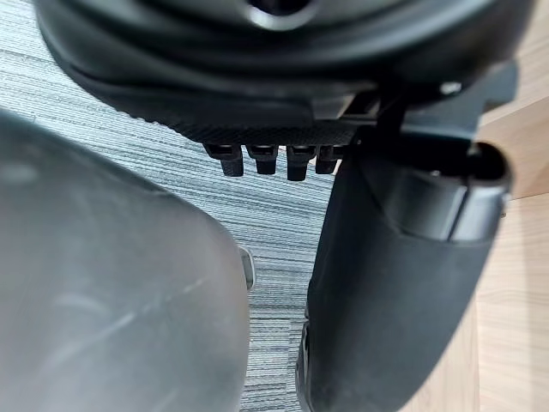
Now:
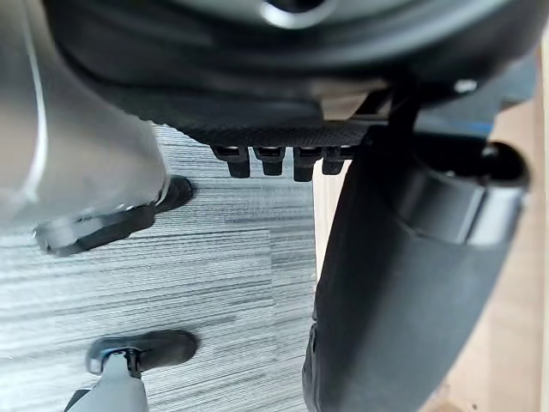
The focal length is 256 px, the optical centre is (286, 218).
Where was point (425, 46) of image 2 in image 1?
on the gripper
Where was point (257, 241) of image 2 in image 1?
[278, 335]
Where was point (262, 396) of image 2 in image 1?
out of view
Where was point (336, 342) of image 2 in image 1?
on the gripper
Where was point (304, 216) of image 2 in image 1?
hidden
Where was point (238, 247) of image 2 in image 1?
[256, 341]
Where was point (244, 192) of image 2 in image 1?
[270, 276]
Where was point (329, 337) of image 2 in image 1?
on the gripper
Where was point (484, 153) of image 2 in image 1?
on the gripper
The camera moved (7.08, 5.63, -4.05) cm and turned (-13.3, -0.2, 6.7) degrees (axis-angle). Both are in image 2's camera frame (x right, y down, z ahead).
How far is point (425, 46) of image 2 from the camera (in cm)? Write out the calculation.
Same point in image 1: it moves with the camera, so can't triangulate
Depth ≈ 4.0 cm
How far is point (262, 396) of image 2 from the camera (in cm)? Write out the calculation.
Same point in image 1: out of view, so can't triangulate
Depth ≈ 59.9 cm
